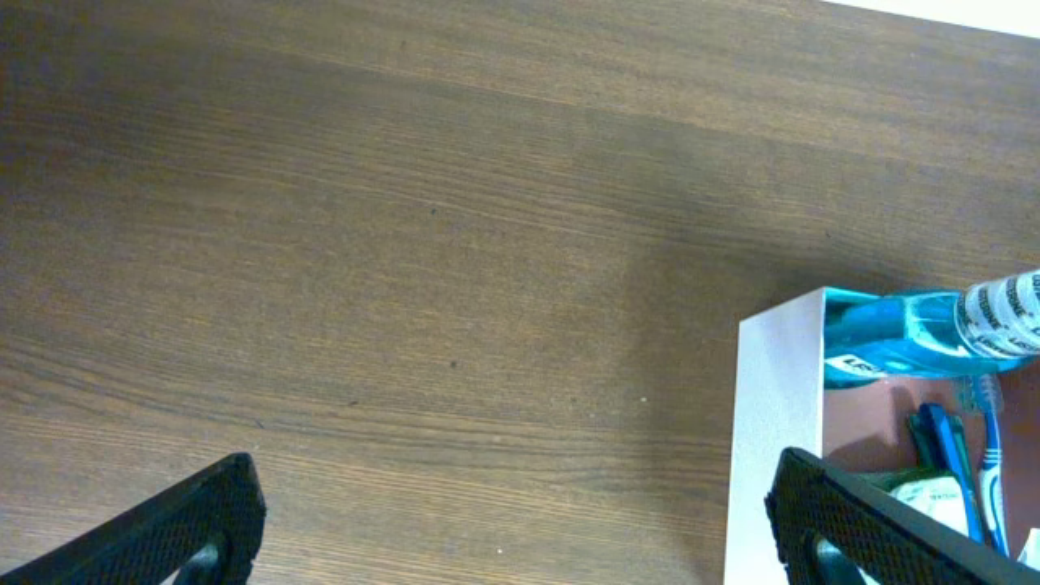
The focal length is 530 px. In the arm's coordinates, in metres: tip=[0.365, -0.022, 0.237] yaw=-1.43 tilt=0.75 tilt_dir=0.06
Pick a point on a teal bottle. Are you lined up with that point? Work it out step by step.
Teal bottle: pixel (922, 333)
Spot straight below the gripper: (489, 459)
Error right in the image ≈ 0.188 m
Error up in the image ≈ 0.056 m
Image right, in the arm's axes = (cos(yaw), sin(yaw)) = (cos(-1.43), sin(-1.43)) = (0.140, -0.990)
Image up, in the arm's axes = (-sin(yaw), cos(yaw)) = (0.990, 0.140)
Move = error right × image right + error up × image up = 0.188 × (0.140, -0.990) + 0.056 × (0.990, 0.140) = (0.082, -0.178) m
New position = tip + move = (0.365, -0.022) + (0.082, -0.178) = (0.447, -0.200) m
Length of the move = √(0.082² + (-0.178)²) = 0.196 m
Lined up (within 0.02 m)? 0.196 ≥ 0.02, so no
